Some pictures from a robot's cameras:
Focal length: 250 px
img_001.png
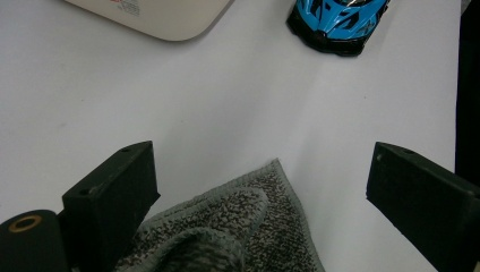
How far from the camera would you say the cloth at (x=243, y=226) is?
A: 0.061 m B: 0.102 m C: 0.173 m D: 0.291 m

B

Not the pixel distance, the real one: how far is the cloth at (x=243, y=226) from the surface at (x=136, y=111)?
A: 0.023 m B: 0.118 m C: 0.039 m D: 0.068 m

B

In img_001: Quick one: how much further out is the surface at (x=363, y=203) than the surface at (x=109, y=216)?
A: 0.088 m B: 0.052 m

A

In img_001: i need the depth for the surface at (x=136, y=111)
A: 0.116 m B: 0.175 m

B

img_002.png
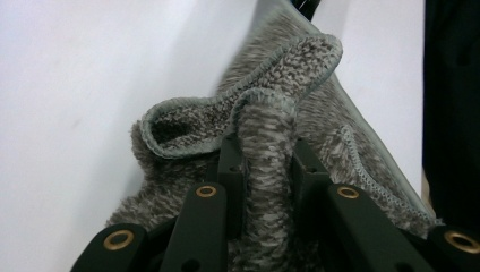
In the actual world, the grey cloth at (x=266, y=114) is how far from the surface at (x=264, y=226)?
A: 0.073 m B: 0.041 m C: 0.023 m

B

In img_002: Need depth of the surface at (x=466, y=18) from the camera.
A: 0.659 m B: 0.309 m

B

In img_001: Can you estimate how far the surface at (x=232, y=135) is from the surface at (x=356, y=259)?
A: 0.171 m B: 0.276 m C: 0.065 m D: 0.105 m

D

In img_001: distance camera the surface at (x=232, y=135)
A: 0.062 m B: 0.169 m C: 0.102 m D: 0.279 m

B

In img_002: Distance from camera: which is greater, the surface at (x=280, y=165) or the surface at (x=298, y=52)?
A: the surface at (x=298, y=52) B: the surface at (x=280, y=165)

A

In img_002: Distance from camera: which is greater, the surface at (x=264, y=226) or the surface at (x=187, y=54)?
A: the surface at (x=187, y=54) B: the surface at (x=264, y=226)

A

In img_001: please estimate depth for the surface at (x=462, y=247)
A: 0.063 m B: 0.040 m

A

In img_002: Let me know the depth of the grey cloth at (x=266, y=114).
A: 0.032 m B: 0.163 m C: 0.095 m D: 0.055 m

C

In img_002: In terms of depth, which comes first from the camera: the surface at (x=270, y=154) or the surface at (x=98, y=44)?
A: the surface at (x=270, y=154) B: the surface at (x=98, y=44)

A

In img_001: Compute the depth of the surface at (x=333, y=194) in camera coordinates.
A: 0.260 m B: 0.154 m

B

